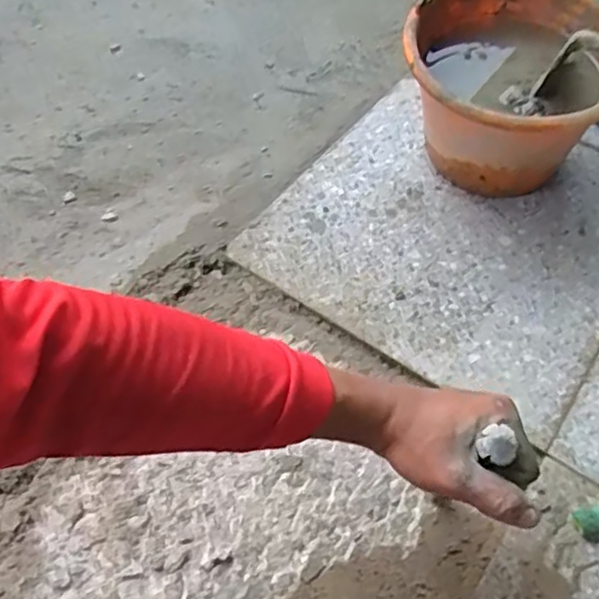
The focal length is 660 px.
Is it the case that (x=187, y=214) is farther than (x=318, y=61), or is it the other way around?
(x=318, y=61)

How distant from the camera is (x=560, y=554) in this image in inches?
21.43

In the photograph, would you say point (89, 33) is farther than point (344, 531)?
Yes

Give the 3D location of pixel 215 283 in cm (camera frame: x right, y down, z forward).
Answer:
(-8.9, -1.8, 70.8)

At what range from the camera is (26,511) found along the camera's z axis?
1.892ft

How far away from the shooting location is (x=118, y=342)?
1.124 ft

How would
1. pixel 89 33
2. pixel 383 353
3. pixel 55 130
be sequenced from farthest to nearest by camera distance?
pixel 89 33, pixel 55 130, pixel 383 353

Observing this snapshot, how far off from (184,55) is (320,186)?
323mm

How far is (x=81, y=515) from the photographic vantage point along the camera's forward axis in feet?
1.883

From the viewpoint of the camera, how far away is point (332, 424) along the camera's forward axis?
44.4 cm

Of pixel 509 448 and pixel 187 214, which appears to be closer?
pixel 509 448

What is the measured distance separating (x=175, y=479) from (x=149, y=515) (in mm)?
36

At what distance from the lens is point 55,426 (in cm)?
34.2

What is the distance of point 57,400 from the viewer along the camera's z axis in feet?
1.100

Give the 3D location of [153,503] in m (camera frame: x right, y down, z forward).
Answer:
(-0.124, 0.174, 0.580)

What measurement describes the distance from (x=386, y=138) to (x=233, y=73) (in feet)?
0.791

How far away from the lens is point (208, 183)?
76.8 centimetres

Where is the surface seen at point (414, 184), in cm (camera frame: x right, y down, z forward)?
(13.6, -13.6, 76.6)

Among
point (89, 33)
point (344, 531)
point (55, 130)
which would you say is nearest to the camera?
point (344, 531)

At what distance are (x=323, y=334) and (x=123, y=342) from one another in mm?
348

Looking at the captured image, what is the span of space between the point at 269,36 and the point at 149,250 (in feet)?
1.341

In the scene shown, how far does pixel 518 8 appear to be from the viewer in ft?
2.461

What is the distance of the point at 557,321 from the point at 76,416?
0.494 metres
